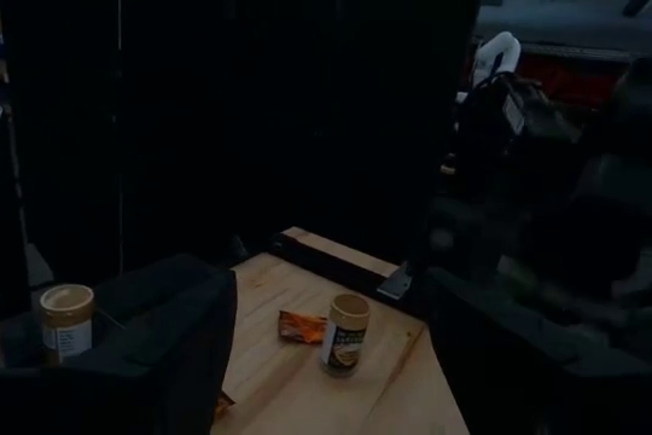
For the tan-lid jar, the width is 2 in.
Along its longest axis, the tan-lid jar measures 4 in.
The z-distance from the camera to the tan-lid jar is 22 in.
